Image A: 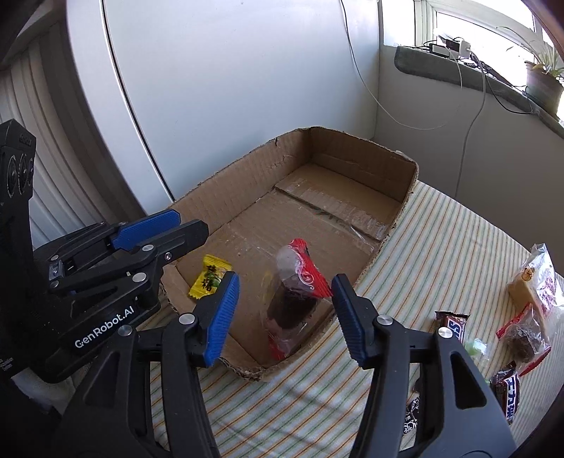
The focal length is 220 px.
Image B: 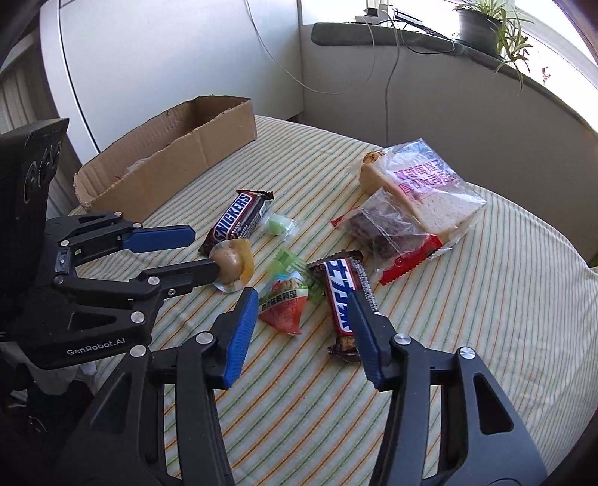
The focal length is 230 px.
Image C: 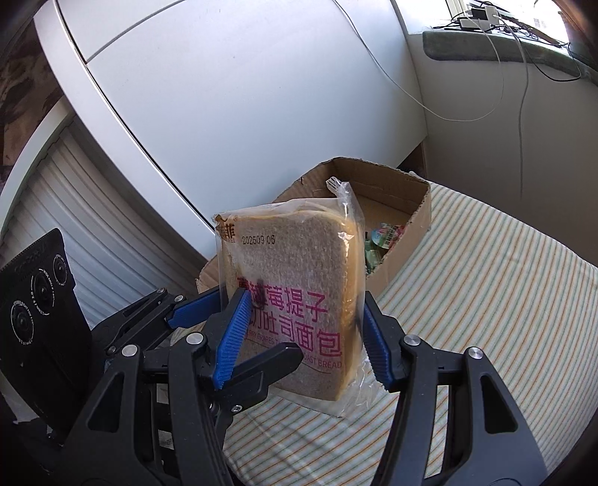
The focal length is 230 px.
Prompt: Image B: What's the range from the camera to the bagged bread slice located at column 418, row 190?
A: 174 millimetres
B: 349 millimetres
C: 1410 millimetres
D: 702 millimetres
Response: A

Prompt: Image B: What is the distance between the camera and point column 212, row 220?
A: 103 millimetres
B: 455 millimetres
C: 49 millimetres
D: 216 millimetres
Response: D

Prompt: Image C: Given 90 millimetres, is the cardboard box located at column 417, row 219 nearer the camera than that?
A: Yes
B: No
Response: B

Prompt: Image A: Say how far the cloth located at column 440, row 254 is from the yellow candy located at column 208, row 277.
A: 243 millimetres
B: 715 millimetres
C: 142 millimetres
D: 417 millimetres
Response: A

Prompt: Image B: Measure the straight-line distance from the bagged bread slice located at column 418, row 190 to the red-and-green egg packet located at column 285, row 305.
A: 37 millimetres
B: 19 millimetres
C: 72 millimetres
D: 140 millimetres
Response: D

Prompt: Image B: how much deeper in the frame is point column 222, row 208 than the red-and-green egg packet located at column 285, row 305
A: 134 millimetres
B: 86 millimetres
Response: B

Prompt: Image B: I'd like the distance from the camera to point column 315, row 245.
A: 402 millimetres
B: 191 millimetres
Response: B

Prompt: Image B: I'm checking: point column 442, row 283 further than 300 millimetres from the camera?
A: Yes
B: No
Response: B

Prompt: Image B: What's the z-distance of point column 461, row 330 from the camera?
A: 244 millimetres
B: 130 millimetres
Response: B

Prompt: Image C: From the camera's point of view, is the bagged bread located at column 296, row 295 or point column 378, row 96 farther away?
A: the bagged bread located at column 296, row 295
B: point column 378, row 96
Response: B

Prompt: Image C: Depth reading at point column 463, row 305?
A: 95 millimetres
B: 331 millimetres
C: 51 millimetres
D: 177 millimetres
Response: D

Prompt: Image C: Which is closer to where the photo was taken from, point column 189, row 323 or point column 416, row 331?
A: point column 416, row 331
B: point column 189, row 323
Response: B

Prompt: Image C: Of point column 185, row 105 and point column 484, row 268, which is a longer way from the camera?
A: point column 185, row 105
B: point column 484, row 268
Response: A

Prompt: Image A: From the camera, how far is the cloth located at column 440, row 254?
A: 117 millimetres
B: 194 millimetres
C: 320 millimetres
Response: B

